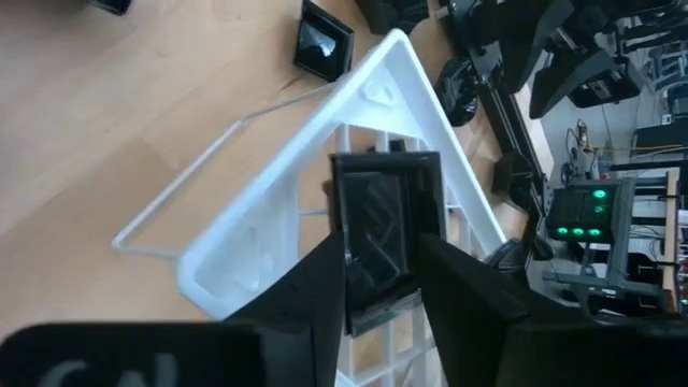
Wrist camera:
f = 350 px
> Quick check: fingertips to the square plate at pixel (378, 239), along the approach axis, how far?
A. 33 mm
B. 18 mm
B.
